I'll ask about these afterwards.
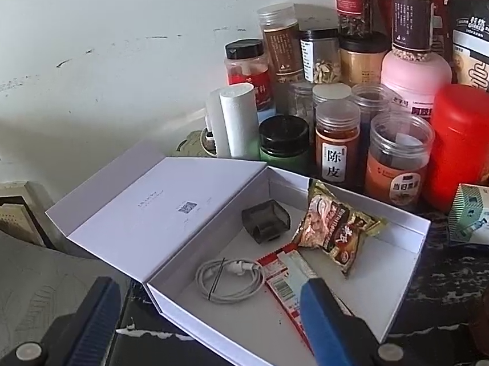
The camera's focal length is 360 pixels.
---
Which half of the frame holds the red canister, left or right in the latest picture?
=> right
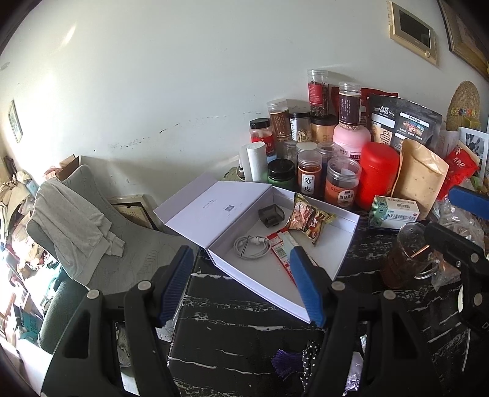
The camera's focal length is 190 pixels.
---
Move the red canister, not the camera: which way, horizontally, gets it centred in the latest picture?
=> left
